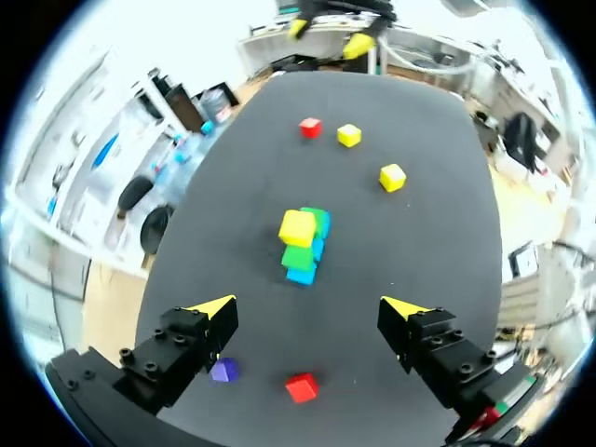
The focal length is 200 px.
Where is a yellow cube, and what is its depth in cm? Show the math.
Location: (299, 223)
Endpoints: (281, 224), (315, 231)
Span in the image = √((315 - 281)² + (231 - 224)²) = 35 px
Real span ≈ 3.8 cm
Distance from the camera = focal length · real span / span in the image = 200 · 3.8 / 35 = 21.7 cm
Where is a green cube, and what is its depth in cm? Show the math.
Location: (299, 258)
Endpoints: (284, 256), (313, 260)
Span in the image = √((313 - 284)² + (260 - 256)²) = 29 px
Real span ≈ 3.5 cm
Distance from the camera = focal length · real span / span in the image = 200 · 3.5 / 29 = 24.1 cm
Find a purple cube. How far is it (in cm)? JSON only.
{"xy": [224, 372], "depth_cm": 20.5}
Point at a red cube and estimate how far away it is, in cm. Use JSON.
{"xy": [303, 388], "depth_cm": 18.6}
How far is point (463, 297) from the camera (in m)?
0.215
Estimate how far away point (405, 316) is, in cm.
7.2
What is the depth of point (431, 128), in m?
0.354
